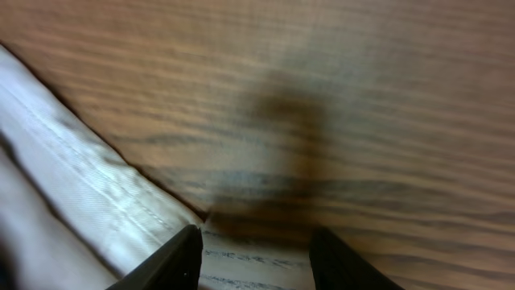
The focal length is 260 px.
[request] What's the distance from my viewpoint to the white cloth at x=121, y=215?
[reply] 11.2 centimeters
